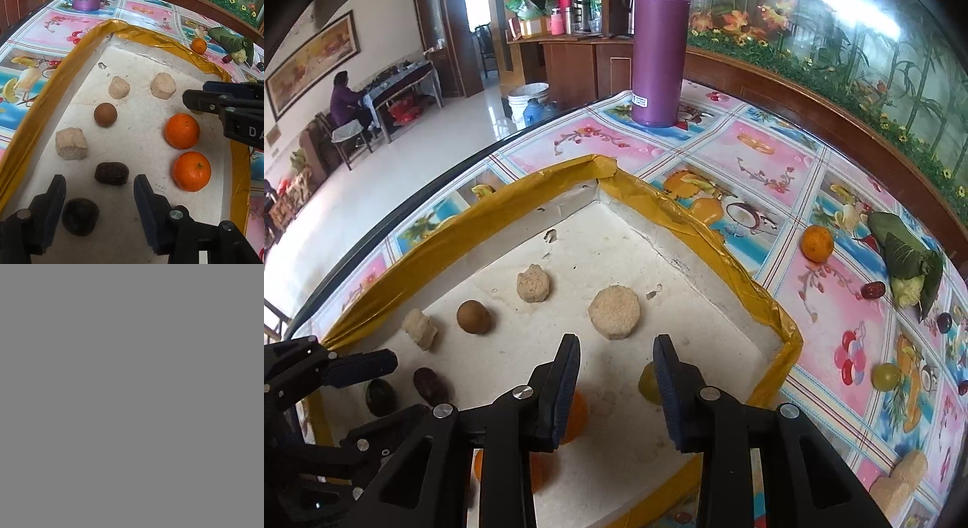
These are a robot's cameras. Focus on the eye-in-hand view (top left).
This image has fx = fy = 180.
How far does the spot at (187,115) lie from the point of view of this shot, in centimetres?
17.2cm
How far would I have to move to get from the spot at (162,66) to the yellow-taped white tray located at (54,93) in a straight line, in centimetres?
16.6cm
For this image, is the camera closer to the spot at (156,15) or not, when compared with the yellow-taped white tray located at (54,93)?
nope
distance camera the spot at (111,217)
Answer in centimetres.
13.0cm
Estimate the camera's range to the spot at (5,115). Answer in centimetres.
15.0cm
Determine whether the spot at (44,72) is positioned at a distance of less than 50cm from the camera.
yep
